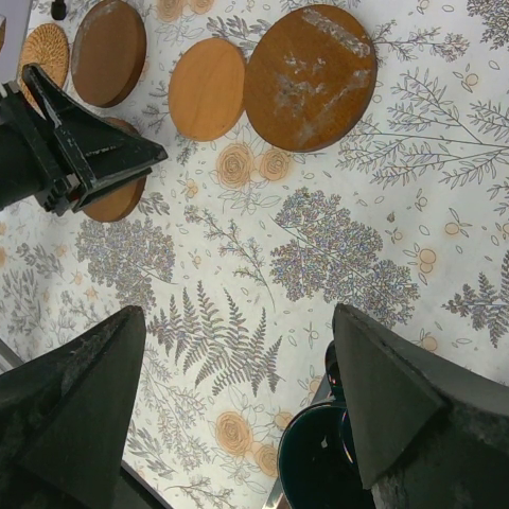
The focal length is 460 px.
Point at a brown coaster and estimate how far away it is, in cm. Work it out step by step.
Position in the image: (313, 64)
Endpoints: (257, 132), (362, 27)
Span in pixels = √((362 − 257)² + (132 − 27)²) = 148 px
Physical span ≈ 10.7 cm
Distance from the camera = focal length × physical span / span in pixels = 460 × 10.7 / 148 = 33.3 cm
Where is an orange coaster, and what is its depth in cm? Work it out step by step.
Position in the image: (209, 71)
Endpoints: (203, 140), (209, 39)
Span in pixels = √((209 − 203)² + (140 − 39)²) = 101 px
Physical span ≈ 9.0 cm
Distance from the camera = focal length × physical span / span in pixels = 460 × 9.0 / 101 = 41.0 cm
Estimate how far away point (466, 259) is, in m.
0.30
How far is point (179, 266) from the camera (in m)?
0.44
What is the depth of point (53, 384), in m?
0.08
